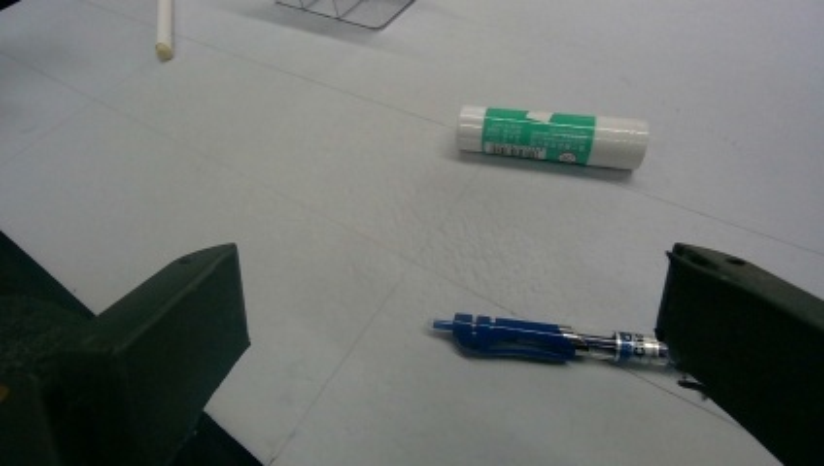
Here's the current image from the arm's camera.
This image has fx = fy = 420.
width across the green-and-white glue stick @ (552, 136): 2.5 cm
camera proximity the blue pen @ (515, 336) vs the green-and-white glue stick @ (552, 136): the blue pen
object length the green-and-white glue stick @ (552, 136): 9.8 cm
